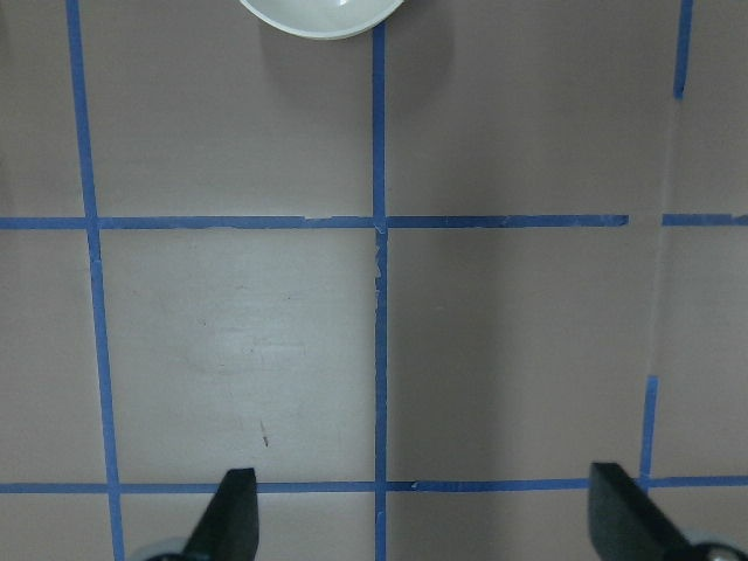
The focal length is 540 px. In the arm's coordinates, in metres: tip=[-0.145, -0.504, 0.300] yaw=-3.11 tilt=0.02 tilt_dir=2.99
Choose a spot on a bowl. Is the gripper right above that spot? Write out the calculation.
Bowl: at (305, 18)
Going straight down, the gripper lands at: (385, 307)
Gap right in the picture ≈ -0.058 m
Gap up in the picture ≈ 0.231 m
Picture right, in the arm's axes = (cos(yaw), sin(yaw)) = (cos(-3.11), sin(-3.11)) = (-1.000, -0.032)
Picture up, in the arm's axes = (-sin(yaw), cos(yaw)) = (0.032, -1.000)
Move = gap right × picture right + gap up × picture up = -0.058 × (-1.000, -0.032) + 0.231 × (0.032, -1.000) = (0.065, -0.229) m
New position = tip + move = (-0.145, -0.504) + (0.065, -0.229) = (-0.080, -0.733) m
Length of the move = √(0.065² + (-0.229)²) = 0.238 m
Lined up (within 0.02 m)? 0.238 ≥ 0.02, so no
